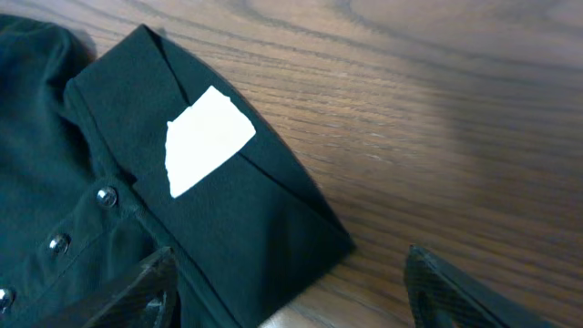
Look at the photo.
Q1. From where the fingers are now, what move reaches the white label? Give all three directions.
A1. left by 4.5 cm, up by 1.7 cm and forward by 9.1 cm

